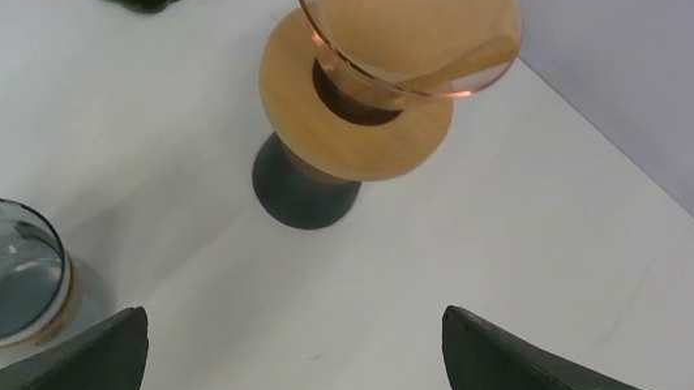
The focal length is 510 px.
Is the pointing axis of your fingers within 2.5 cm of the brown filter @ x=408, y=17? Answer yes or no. no
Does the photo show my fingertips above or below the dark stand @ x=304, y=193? below
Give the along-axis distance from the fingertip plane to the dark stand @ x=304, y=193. approximately 7.7 in
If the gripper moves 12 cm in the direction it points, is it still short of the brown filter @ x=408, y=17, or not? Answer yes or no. yes
